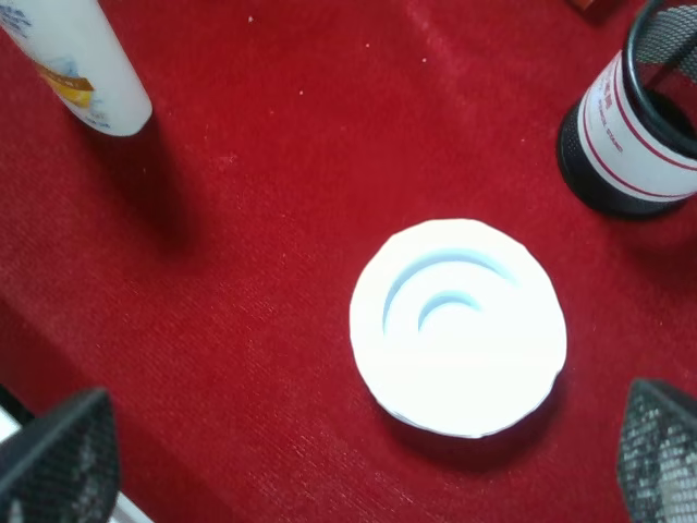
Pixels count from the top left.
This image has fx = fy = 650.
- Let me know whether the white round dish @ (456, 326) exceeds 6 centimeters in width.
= yes
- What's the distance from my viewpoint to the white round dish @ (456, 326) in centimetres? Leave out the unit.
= 33.2
